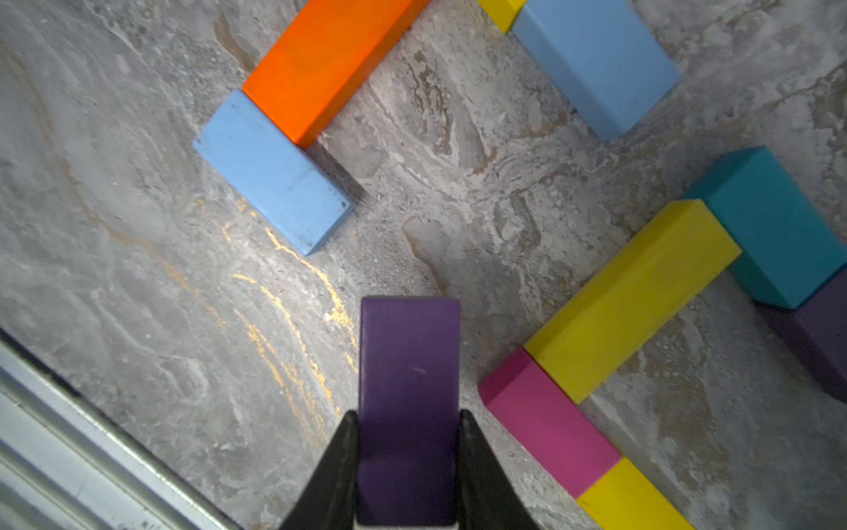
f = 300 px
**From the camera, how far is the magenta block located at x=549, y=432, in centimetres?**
about 13.0 centimetres

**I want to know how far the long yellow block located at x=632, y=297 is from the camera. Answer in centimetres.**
about 12.3 centimetres

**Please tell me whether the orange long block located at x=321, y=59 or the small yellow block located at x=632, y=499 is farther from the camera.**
the small yellow block

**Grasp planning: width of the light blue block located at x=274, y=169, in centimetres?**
about 2.8 centimetres

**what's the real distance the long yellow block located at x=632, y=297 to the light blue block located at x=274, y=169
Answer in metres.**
about 0.154 metres

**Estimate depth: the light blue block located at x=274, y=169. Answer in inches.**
about 4.6 inches

